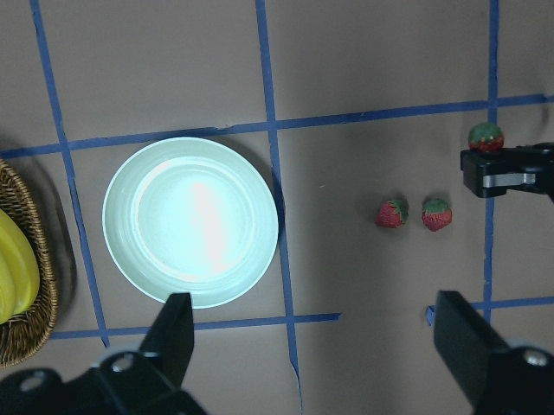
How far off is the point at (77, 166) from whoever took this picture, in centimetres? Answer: It's roughly 45.9 cm from the lens.
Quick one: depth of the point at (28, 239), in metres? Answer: 0.463 m from the camera.
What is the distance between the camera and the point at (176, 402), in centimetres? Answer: 7.8 cm from the camera.
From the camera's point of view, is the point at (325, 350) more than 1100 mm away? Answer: nope
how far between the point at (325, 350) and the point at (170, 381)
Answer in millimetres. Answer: The distance is about 423 mm.
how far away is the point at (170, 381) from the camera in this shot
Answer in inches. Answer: The point at (170, 381) sits about 4.4 in away.
